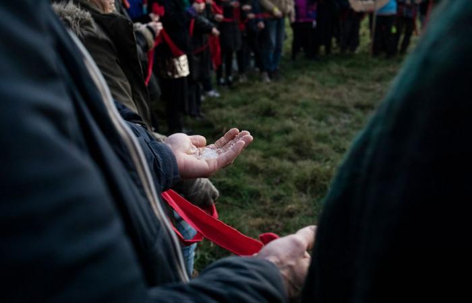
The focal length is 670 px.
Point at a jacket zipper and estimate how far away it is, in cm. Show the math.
Location: (135, 155)
Opposite edges: (68, 30), (187, 281)
Size in the image = √((187 - 68)² + (281 - 30)²) = 278 px
Physical size ≈ 45.0 cm
Distance from the camera = focal length · physical size / size in the image = 670 · 45.0 / 278 = 108.5 cm
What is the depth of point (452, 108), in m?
0.95
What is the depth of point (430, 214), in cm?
96.3
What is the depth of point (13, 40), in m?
0.95
